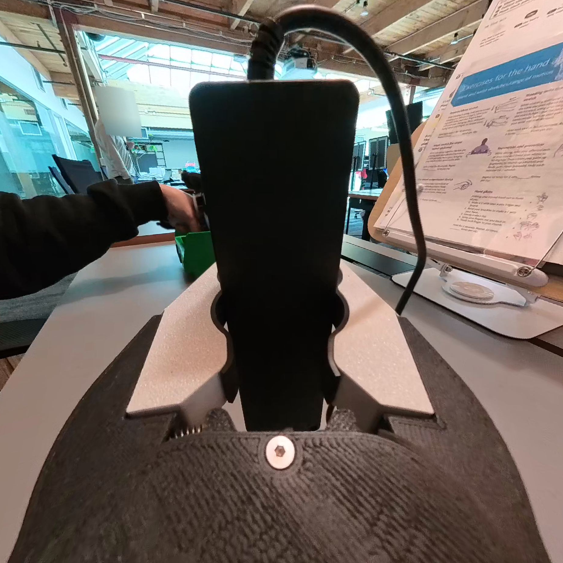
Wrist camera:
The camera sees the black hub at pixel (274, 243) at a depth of 8.7 centimetres.
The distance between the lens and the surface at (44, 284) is 39.4 centimetres.
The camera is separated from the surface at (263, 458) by 4.9 centimetres.
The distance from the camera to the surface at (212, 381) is 6.7 centimetres.
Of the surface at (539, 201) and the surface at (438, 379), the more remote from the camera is the surface at (539, 201).
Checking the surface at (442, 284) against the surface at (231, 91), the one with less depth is the surface at (231, 91).
